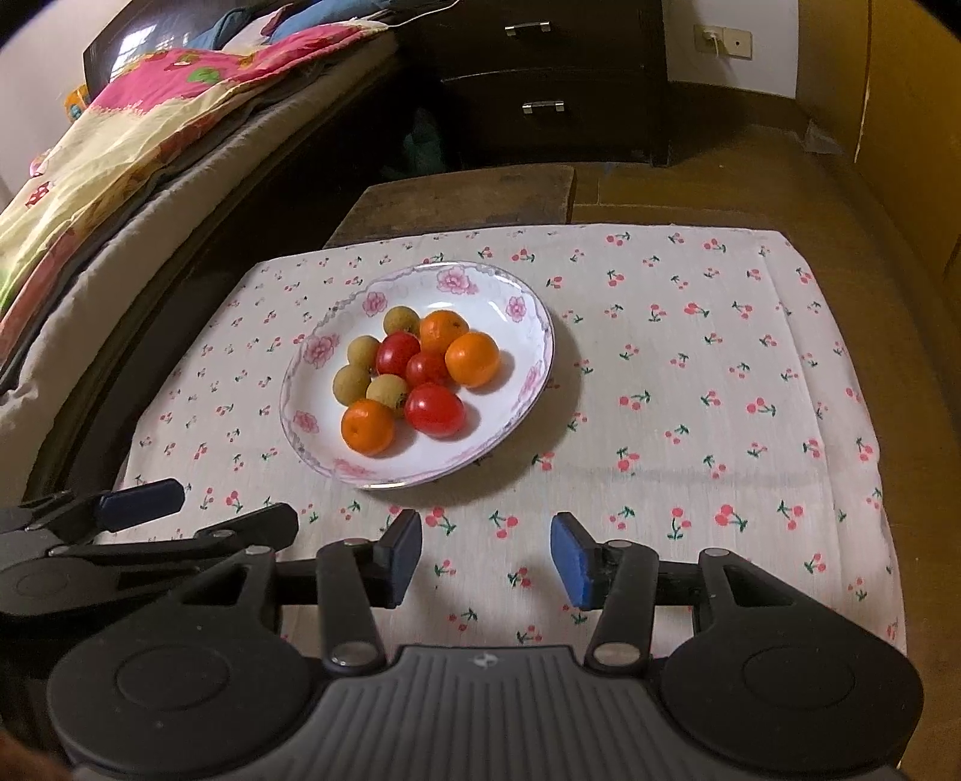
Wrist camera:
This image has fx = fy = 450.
The move from the white floral plate at [492, 299] to the tomato at [432, 408] in camera left/right, up/down and forward/back is 4 cm to the left, 8 cm down and 6 cm back.
The cherry-print cloth at [698, 413], compared to the white floral plate at [492, 299], appears on the right side in the image.
the location of the bare wooden board at [512, 193] relative to the dark drawer chest at [539, 80], in camera left/right, up/down, forward/back: 9 cm to the left, 49 cm down and 32 cm back
the cherry-print cloth at [698, 413] is the destination; in depth from the camera, the dark drawer chest goes closer
The answer for where the bare wooden board at [512, 193] is vertically in the image relative to the cherry-print cloth at [698, 413] is up.
